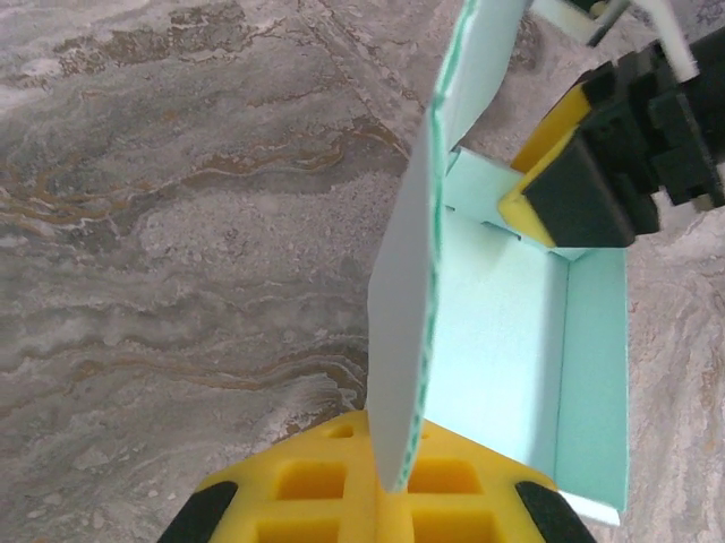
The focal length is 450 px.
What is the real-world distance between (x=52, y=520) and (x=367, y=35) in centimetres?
33.3

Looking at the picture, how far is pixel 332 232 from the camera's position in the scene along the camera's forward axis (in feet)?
0.794

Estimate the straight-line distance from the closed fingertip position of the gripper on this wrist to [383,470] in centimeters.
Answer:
3.0

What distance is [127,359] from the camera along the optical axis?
0.598 feet

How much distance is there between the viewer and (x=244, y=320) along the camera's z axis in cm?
20.5

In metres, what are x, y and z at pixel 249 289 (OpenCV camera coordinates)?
(-0.057, 0.008, 0.213)

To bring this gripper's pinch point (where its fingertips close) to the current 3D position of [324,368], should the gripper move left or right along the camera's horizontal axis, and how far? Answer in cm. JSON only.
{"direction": "left", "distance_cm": 2.2}

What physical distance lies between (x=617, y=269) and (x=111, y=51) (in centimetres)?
30.4

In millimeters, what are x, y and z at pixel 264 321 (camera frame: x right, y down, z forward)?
(-48, 23, 208)

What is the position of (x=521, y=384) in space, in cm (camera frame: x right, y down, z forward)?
(8.0, 5.8, 23.0)

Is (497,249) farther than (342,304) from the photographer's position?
Yes

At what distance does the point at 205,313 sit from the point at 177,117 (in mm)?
116

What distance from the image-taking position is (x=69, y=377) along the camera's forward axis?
173 millimetres

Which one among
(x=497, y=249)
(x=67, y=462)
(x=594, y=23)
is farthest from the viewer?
(x=497, y=249)

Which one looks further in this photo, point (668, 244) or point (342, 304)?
point (668, 244)

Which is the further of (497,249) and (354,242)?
(497,249)

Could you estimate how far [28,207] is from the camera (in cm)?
19.6

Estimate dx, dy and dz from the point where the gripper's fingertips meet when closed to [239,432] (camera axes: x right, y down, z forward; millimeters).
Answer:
(-55, 32, 91)

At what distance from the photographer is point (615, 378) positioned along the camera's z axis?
210mm

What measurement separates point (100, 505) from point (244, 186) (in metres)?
0.155

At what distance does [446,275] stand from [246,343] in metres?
0.112

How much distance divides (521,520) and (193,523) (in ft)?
0.133

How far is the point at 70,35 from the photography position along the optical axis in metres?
0.243

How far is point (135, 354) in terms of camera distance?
0.184 meters

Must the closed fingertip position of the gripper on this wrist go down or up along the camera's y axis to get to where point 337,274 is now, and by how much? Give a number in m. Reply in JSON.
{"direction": "up", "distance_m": 0.034}

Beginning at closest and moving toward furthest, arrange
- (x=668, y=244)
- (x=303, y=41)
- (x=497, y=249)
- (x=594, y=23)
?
(x=594, y=23) → (x=497, y=249) → (x=303, y=41) → (x=668, y=244)

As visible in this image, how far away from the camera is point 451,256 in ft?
0.822
